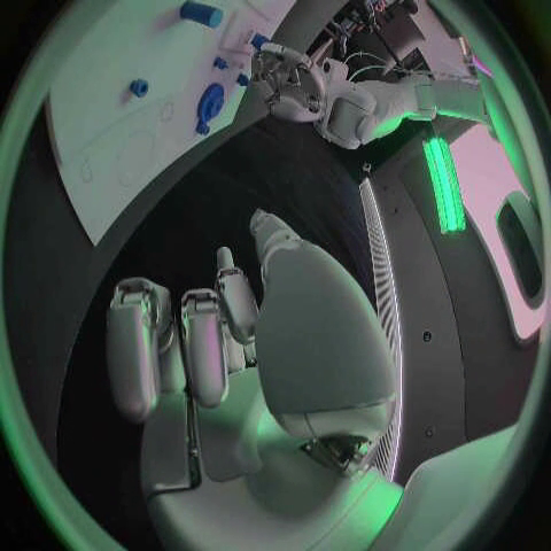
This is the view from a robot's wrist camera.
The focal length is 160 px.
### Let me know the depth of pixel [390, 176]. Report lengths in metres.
Looks like 1.901 m.

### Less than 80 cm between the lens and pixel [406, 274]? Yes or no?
no

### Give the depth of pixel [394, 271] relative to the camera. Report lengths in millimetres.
It's 1389 mm away.

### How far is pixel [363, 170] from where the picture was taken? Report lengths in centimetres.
About 243.1 cm from the camera.

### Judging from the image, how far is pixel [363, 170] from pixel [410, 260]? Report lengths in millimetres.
Roughly 1925 mm in a straight line.

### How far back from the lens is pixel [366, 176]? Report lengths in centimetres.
I'd say 246.0 cm.

